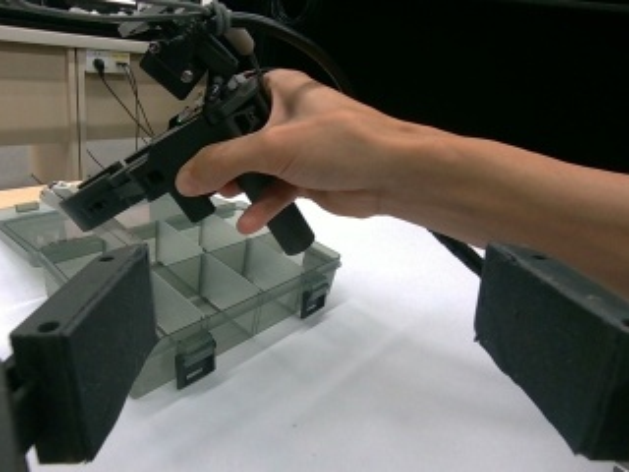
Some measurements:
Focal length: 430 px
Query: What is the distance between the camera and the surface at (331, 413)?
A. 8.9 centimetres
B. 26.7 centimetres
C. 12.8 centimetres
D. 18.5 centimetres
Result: B
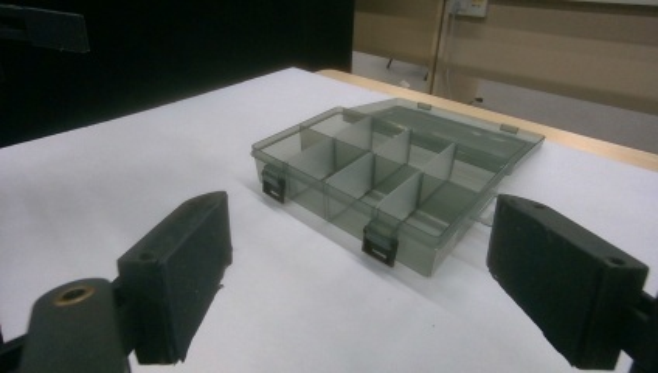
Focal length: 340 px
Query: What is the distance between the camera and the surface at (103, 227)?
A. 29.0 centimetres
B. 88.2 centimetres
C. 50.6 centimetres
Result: A
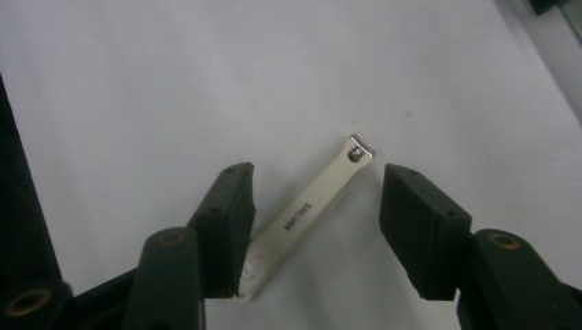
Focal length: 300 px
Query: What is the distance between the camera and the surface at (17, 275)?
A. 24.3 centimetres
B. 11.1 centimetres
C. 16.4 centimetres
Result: B
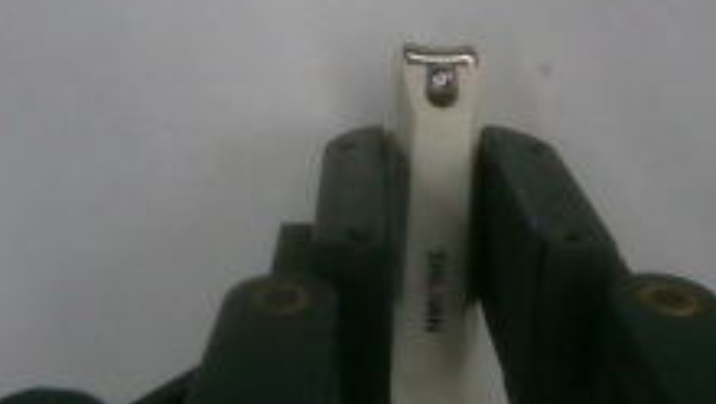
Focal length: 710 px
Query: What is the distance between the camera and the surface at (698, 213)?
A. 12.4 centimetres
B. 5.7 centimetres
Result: A
